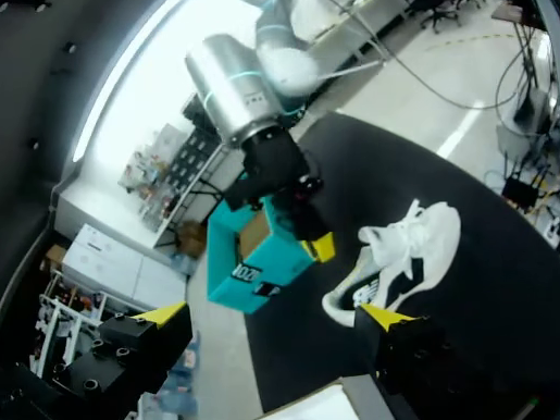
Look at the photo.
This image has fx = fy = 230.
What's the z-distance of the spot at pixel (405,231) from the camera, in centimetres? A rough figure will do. It's about 32 centimetres away.
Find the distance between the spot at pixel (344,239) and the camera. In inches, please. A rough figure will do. Approximately 21 inches.
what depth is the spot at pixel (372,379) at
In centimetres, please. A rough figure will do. Roughly 31 centimetres from the viewpoint.
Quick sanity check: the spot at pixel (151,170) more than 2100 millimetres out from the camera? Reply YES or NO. YES
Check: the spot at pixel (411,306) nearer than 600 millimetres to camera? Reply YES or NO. YES
